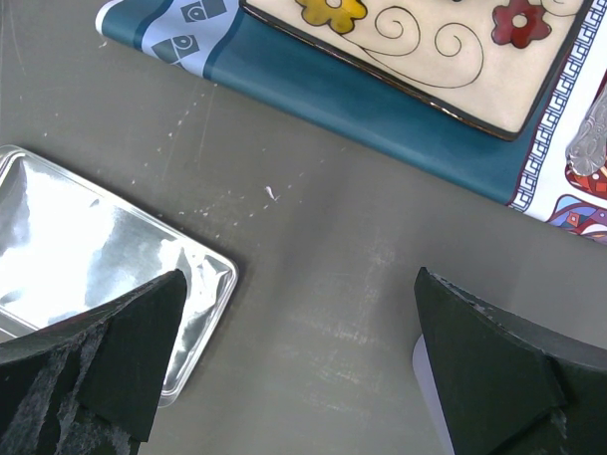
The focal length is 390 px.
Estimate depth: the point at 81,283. Approximately 11 in.
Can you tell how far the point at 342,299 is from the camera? Approximately 11 in.
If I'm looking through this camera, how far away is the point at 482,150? Approximately 11 in.
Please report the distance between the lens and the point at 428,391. Approximately 11 in.
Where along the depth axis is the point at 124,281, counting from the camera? Approximately 11 in.
